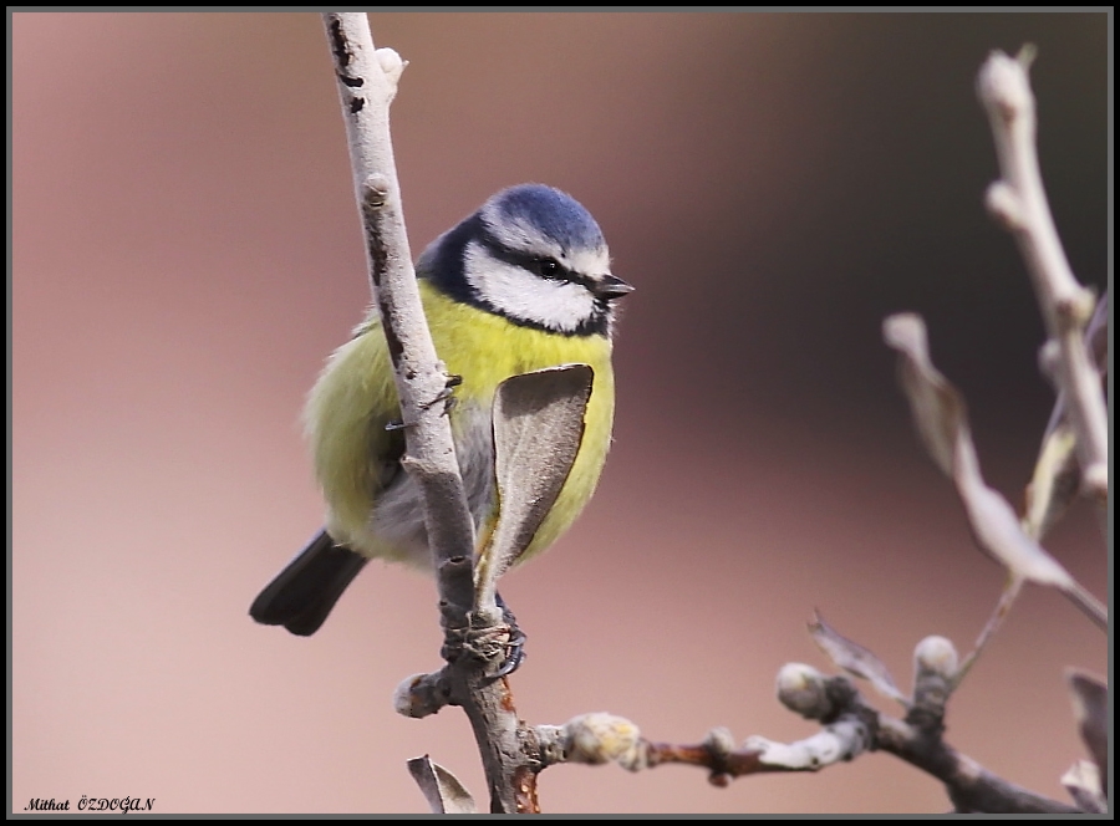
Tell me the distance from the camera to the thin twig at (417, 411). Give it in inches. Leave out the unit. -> 14.2
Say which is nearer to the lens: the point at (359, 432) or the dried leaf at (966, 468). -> dried leaf at (966, 468)
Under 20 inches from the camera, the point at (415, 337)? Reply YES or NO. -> YES
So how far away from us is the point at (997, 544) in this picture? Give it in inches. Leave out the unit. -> 11.5
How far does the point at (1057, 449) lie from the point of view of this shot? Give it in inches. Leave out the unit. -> 12.2
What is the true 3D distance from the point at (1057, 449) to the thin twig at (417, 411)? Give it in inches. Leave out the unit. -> 4.9
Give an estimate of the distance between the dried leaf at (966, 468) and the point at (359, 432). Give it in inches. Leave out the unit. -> 9.9
